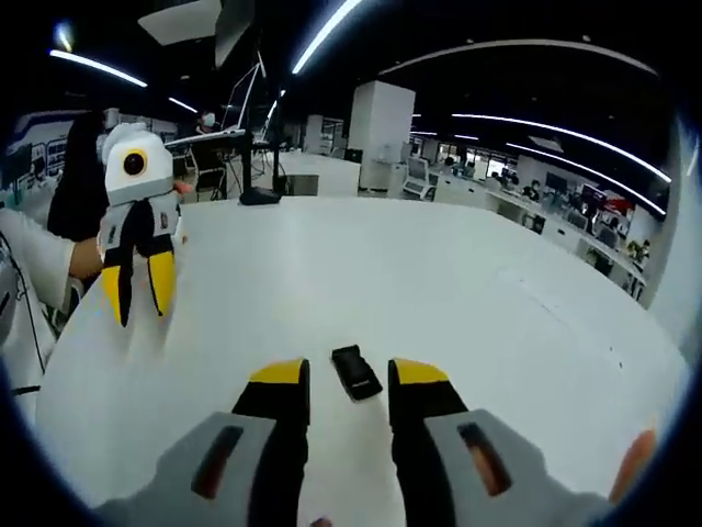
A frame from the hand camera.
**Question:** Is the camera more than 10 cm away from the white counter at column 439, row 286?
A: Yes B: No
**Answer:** A

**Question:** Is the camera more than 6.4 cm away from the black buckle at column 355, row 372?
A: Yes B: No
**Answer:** A

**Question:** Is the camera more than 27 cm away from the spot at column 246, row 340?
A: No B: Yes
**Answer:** A

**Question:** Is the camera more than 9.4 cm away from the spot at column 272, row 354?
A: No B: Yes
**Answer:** B

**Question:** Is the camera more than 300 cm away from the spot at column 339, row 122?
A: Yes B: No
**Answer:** A

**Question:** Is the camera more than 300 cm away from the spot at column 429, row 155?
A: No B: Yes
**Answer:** B

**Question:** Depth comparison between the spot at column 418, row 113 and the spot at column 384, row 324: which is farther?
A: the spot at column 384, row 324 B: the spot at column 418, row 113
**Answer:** B

